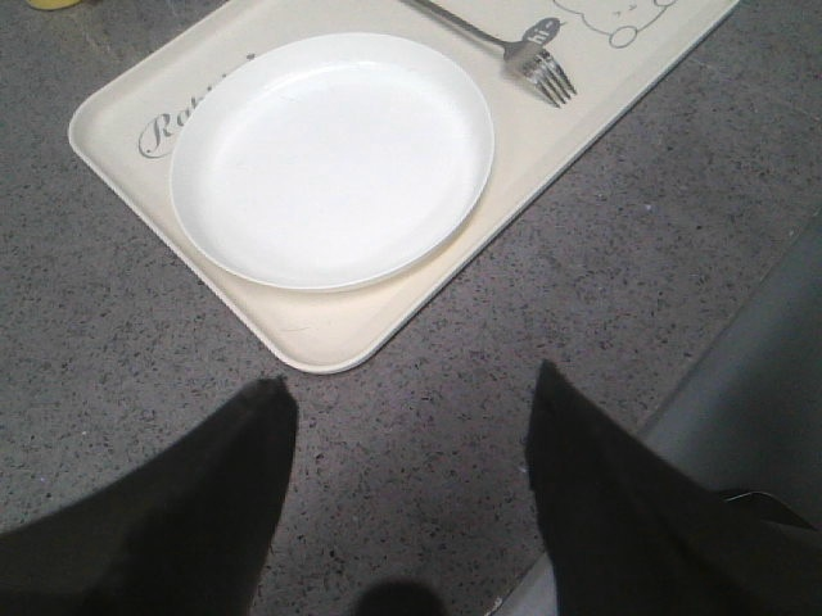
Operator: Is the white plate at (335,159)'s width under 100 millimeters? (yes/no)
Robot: No
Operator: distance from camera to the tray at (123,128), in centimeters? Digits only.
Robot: 40.8
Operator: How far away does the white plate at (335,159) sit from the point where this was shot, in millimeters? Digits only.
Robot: 372
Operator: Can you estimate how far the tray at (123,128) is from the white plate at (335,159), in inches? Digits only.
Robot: 5.8
